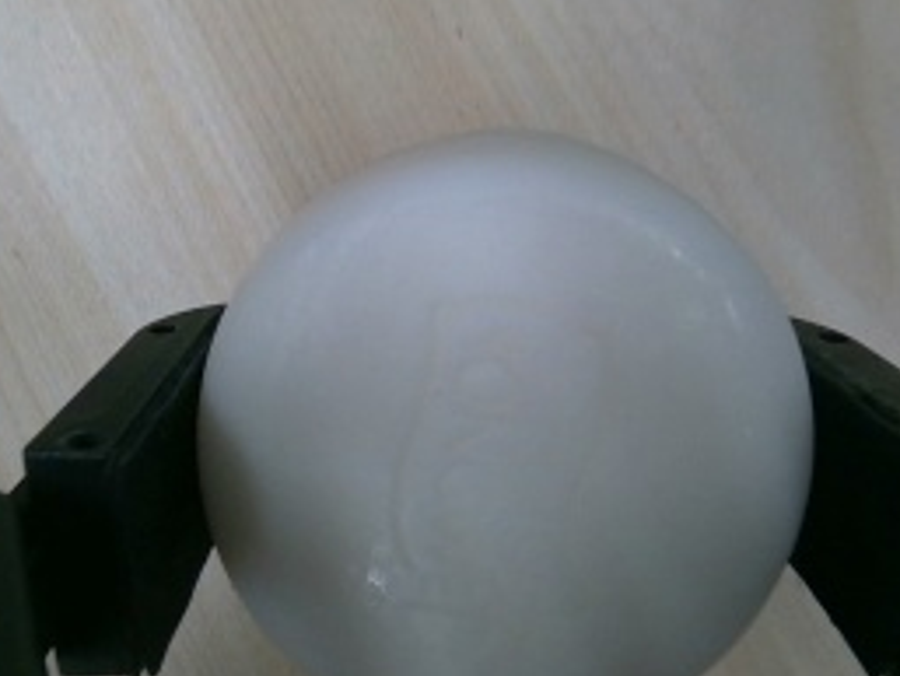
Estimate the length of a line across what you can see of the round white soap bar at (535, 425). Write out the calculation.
Actual size ≈ 6.1 cm
Endpoints: (201, 425), (810, 425)
Apparent size = 810 − 201 = 609 px
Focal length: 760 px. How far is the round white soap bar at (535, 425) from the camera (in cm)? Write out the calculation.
Distance = focal length × actual size / apparent size = 760 × 6.1 / 609 = 7.6 cm
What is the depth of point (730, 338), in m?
0.07
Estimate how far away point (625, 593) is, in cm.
7.1
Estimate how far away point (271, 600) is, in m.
0.08
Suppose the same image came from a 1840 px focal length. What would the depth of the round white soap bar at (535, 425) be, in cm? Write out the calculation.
Distance = focal length × actual size / apparent size = 1840 × 6.1 / 609 = 18.4 cm
